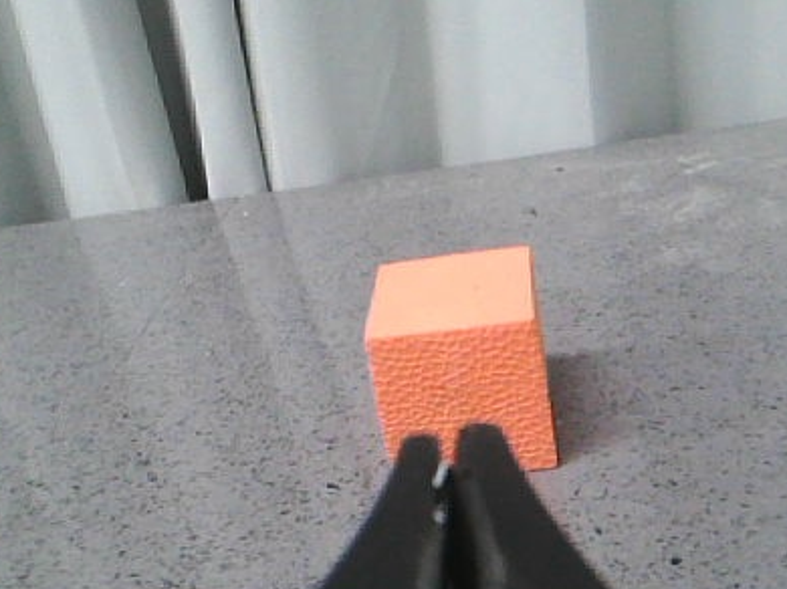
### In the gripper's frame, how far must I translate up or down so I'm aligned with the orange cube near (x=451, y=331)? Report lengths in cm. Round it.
Down: 7 cm.

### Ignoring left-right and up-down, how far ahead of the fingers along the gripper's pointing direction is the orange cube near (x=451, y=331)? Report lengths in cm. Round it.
20 cm.

